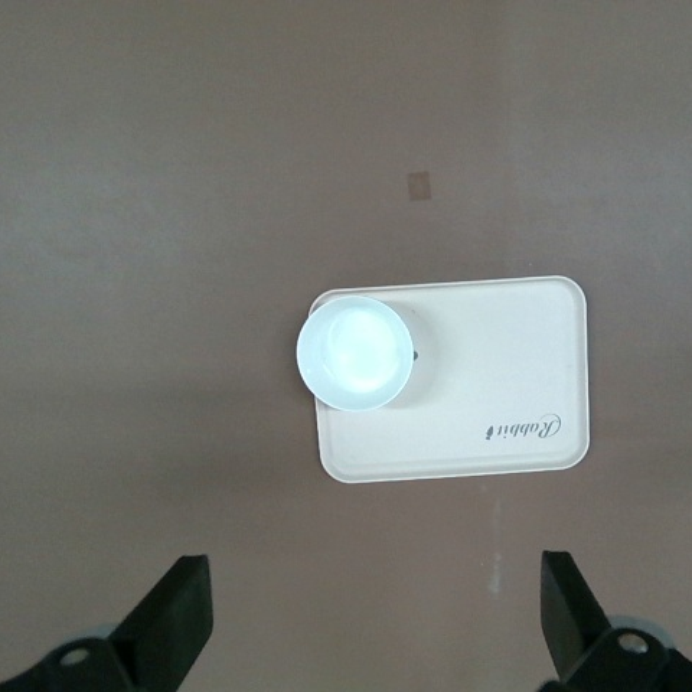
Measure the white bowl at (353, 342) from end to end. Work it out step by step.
True span ≈ 12.0 cm
Opposite edges: (297, 353), (413, 353)
Apparent span = 413 - 297 = 116 px
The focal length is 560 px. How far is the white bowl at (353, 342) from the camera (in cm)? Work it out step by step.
Distance from the camera = focal length * true span / apparent span = 560 * 12.0 / 116 = 57.9 cm
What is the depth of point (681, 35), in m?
0.586
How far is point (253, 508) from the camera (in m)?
0.645
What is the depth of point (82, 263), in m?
0.610
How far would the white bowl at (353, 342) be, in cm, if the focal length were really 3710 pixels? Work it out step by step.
Distance from the camera = focal length * true span / apparent span = 3710 * 12.0 / 116 = 383.8 cm
